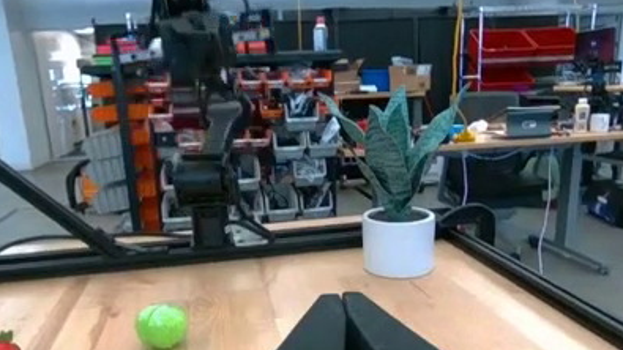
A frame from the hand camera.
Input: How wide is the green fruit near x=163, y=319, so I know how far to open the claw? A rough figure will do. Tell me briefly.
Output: About 5 cm across.
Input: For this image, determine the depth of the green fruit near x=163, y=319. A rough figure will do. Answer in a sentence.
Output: It's 50 cm away.
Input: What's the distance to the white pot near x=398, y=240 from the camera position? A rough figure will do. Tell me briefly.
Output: 65 cm from the camera.
